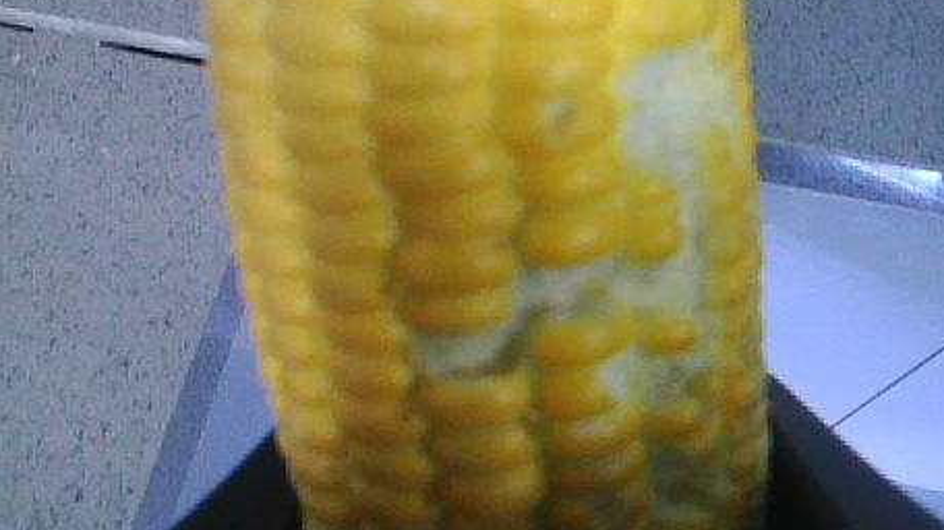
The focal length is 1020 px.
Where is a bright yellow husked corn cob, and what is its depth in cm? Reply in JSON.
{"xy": [475, 27], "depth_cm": 7.3}
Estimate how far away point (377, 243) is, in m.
0.078
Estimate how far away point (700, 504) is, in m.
0.089
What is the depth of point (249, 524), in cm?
8.6
